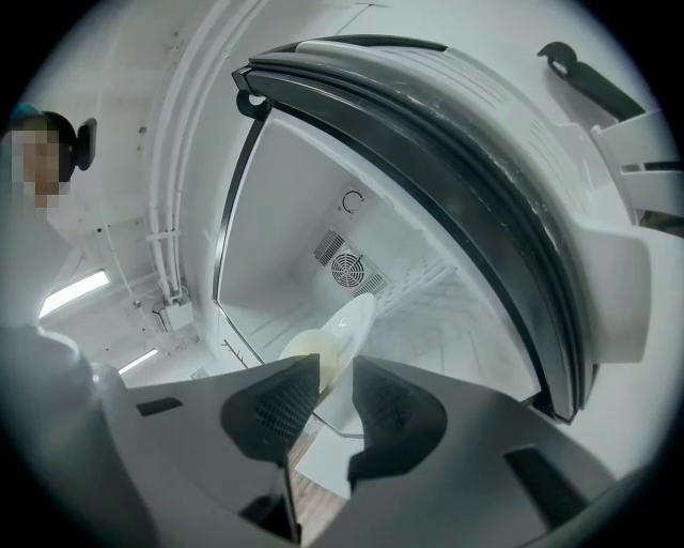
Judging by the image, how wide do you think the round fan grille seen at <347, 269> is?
Best guess: 7.6 cm.
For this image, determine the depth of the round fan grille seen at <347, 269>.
36.8 cm or so.
